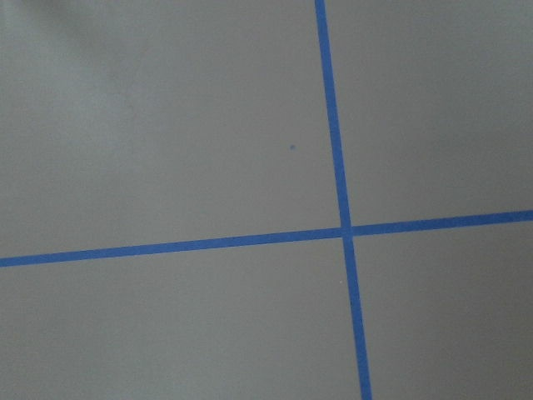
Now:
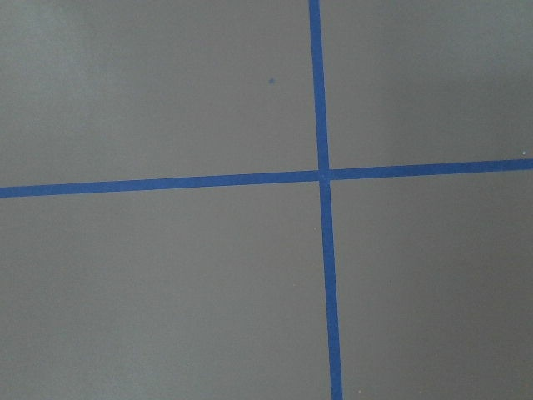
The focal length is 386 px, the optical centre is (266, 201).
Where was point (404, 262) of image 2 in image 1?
[428, 313]
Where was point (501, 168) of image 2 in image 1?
[520, 219]
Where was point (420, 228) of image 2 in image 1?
[443, 279]
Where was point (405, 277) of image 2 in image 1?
[430, 327]
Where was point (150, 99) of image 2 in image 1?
[186, 169]
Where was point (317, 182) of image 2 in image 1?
[341, 239]
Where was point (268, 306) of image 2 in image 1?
[300, 355]
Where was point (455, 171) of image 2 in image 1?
[473, 223]
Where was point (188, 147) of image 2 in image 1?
[221, 210]
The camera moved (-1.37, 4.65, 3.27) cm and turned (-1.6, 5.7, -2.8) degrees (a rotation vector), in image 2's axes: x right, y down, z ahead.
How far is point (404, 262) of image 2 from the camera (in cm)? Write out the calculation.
Match in image 1: (428, 313)
Lens distortion: small
Without the rotation = (428, 313) rotated by (1.6, -5.7, 2.8) degrees = (378, 304)
Parallax in y = 304 - 262 = 42 px
Pixels from centre = 304 - 201 = 103 px
Depth = (focal length · move down - pixels from centre · move ahead) / parallax = (386 · 4.65 - 103 · 3.27) / 42 = (1794.9 - 336.81) / 42 = 1458.09 / 42 = 34.7 cm
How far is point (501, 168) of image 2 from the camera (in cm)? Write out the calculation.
Match in image 1: (520, 219)
Lens distortion: small
Without the rotation = (520, 219) rotated by (1.6, -5.7, 2.8) degrees = (467, 218)
Parallax in y = 218 - 168 = 50 px
Pixels from centre = 218 - 201 = 17 px
Depth = (focal length · move down - pixels from centre · move ahead) / parallax = (386 · 4.65 - 17 · 3.27) / 50 = (1794.9 - 55.59) / 50 = 1739.31 / 50 = 34.8 cm
